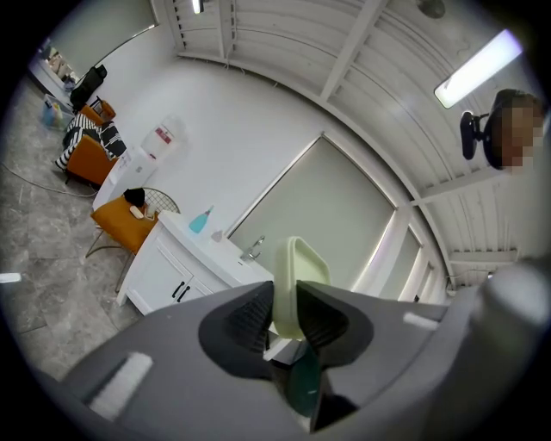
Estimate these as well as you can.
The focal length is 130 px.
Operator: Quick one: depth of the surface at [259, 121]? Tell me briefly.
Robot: From the viewpoint of this photo, the surface at [259, 121] is 122.5 cm away.
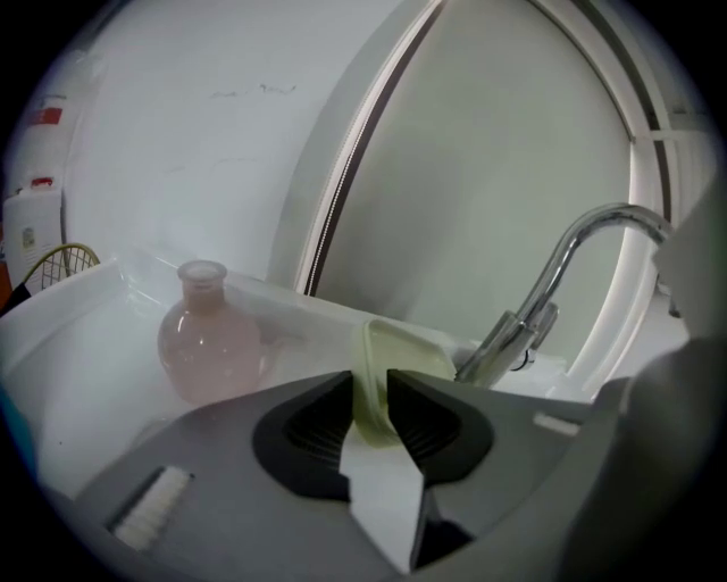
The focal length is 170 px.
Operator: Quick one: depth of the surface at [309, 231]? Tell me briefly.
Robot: From the viewpoint of this photo, the surface at [309, 231] is 24.8 cm away.
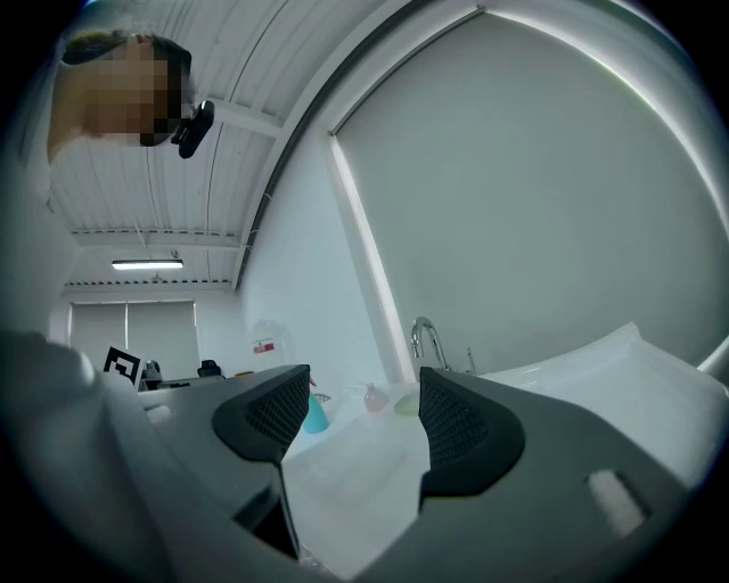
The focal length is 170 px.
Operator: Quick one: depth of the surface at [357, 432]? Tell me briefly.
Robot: From the viewpoint of this photo, the surface at [357, 432] is 40.0 cm away.
